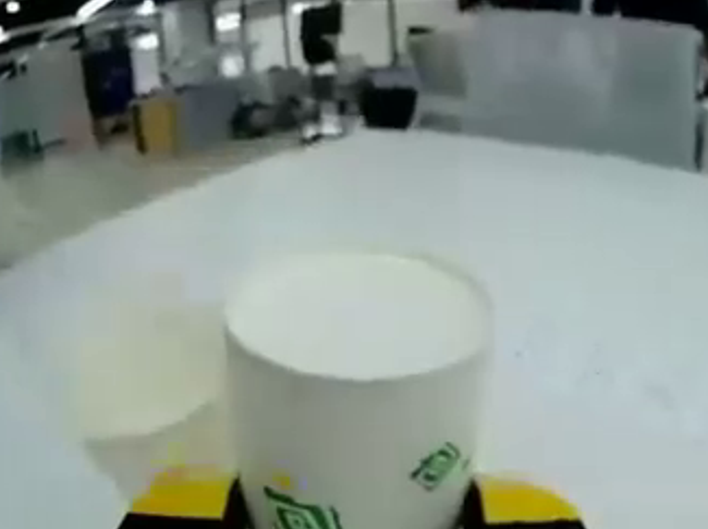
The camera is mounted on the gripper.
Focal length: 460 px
Quick one: the upright paper cup @ column 358, row 429 or point column 645, row 225, which is farther out from the camera?
Answer: point column 645, row 225
What's the z-distance of point column 399, row 316 from the camera?
Answer: 8 cm
Which of point column 689, row 136 and point column 62, row 490 is at the front, depth-wise?
Answer: point column 62, row 490
Which of point column 153, row 9 and point column 504, row 218 is at the greater distance from the camera?
Answer: point column 153, row 9
Not the pixel distance, the real one: how far is the upright paper cup @ column 358, row 429 from point column 645, row 225?
Answer: 48 cm
Need depth of point column 238, row 75 from the camera.
Answer: 524 cm
how far is it point column 504, row 218 to point column 399, row 316
Answer: 41 cm
